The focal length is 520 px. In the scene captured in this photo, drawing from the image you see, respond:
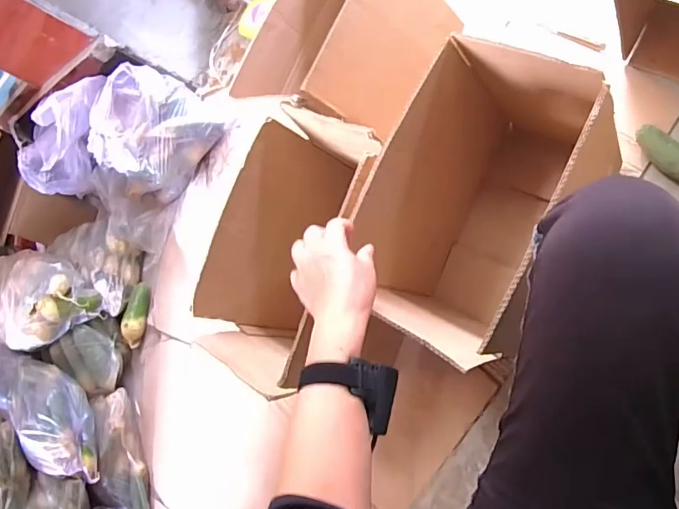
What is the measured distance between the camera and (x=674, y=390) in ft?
1.00

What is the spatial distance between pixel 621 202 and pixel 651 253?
39mm

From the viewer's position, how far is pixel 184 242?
135.0 cm

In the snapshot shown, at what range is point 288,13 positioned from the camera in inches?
34.86

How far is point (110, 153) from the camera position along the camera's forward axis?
1.31 m

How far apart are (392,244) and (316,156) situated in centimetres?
25.1

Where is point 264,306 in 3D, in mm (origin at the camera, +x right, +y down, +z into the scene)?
(-131, 85, 872)

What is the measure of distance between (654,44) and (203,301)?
850 millimetres

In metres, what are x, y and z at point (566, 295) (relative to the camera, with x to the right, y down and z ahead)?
(0.147, 0.027, 0.312)

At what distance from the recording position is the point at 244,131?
130.7 cm

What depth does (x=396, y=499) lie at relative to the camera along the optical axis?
83.9cm

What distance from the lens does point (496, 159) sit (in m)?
0.80

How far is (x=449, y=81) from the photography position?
597 mm

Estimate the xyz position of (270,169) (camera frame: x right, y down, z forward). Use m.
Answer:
(-0.113, -0.129, 0.797)

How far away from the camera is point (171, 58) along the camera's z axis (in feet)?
4.68
